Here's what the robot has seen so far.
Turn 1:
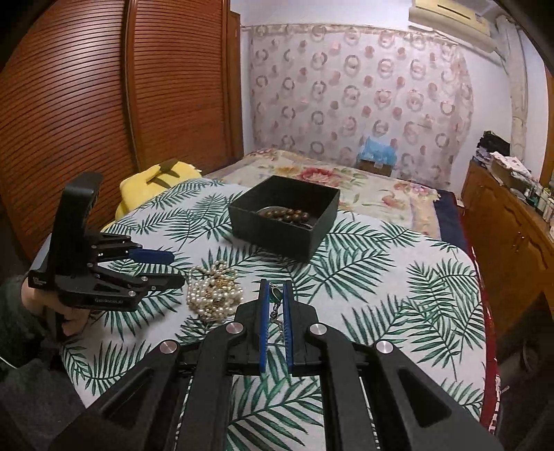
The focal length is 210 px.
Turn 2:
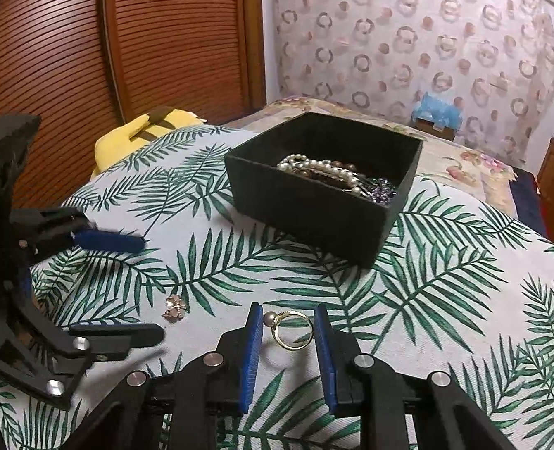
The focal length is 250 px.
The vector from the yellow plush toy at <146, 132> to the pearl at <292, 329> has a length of 70.7 cm.
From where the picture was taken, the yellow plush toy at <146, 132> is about 62.9 cm away.
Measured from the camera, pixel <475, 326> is 12.2 cm away.
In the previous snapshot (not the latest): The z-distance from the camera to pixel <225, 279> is 24.8 cm.
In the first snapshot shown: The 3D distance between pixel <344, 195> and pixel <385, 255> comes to 83.3 cm.
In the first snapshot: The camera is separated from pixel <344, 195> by 106.2 cm.
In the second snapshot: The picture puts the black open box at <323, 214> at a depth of 16.1 cm.
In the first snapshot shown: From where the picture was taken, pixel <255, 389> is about 15.3 cm away.
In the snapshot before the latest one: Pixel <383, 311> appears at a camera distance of 21.2 cm.
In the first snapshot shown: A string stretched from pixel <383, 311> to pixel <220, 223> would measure 28.7 cm.
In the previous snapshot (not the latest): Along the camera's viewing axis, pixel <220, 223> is 36.2 cm out.
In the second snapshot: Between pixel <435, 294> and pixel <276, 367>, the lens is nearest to pixel <276, 367>.
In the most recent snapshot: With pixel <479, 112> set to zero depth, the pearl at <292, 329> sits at -115.3 cm.
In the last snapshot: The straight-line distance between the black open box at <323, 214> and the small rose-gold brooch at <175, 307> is 11.3 cm.
